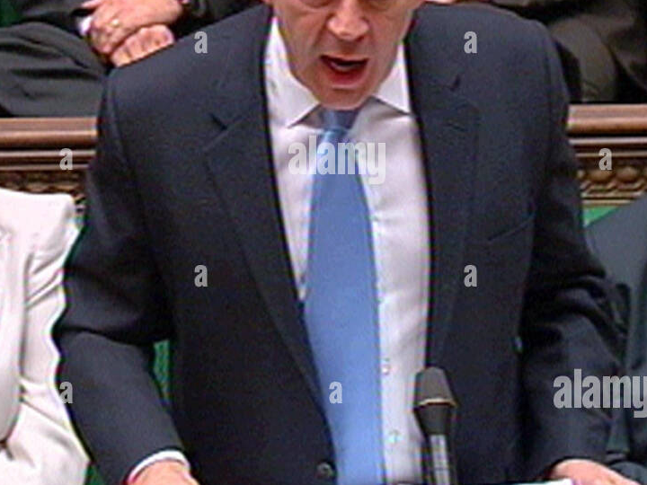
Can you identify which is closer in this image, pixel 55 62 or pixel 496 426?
pixel 496 426

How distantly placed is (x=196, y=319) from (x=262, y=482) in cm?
15

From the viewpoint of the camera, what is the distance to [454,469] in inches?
123

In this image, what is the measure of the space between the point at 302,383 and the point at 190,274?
128 mm

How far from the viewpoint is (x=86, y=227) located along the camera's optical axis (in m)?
3.88

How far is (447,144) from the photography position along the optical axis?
3.85 meters

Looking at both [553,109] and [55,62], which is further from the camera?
[55,62]

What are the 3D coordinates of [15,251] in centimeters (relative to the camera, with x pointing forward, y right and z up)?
(463, -30, -1)

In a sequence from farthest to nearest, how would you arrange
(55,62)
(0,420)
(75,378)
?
(55,62)
(0,420)
(75,378)

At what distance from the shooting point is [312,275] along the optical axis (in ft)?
12.6

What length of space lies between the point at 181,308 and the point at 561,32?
224cm

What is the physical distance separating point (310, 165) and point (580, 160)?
1697mm

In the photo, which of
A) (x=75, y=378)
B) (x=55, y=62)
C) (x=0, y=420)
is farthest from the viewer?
(x=55, y=62)

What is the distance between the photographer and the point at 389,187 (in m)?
3.88

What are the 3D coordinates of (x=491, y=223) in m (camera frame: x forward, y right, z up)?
(3.84, 0.14, 0.02)

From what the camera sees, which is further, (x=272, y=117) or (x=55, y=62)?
(x=55, y=62)

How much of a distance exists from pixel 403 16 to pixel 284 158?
8.7 inches

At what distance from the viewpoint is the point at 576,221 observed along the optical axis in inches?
157

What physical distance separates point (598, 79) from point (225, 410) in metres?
2.17

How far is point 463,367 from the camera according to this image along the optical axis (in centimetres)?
383

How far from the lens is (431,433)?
3.14m

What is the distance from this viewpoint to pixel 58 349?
4.13 m

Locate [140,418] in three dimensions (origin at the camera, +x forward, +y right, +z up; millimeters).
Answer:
(3685, -143, -138)
